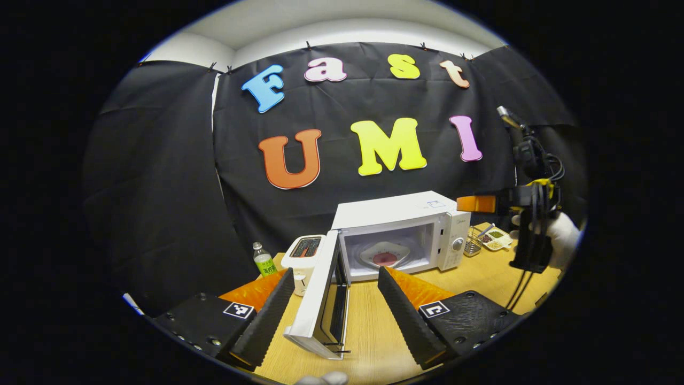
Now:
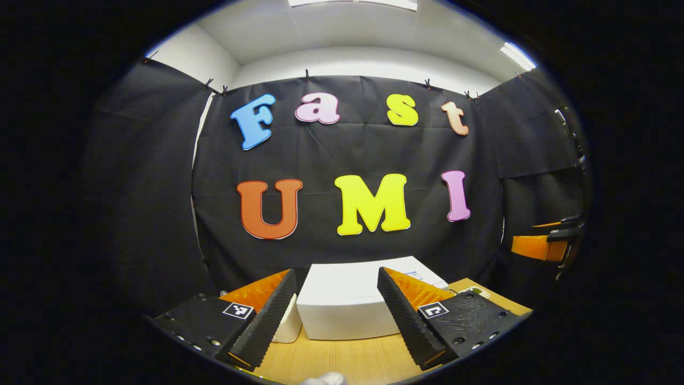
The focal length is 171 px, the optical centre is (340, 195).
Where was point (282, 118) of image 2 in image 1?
[292, 82]
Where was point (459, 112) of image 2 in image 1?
[458, 69]
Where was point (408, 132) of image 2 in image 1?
[412, 84]
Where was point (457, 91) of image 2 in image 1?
[453, 53]
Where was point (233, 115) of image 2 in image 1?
[244, 87]
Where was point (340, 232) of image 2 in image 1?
[361, 172]
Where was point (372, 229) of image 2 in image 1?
[391, 168]
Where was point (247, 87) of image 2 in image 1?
[251, 63]
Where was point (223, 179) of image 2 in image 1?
[243, 142]
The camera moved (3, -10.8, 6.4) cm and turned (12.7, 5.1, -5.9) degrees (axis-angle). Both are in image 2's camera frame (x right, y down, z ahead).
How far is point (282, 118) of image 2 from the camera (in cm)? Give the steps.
Match in image 1: (292, 82)
Lens distortion: too large to triangulate
Estimated depth ≈ 71.1 cm
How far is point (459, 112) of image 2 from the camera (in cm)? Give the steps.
Match in image 1: (458, 69)
Lens distortion: too large to triangulate
Estimated depth ≈ 76.5 cm
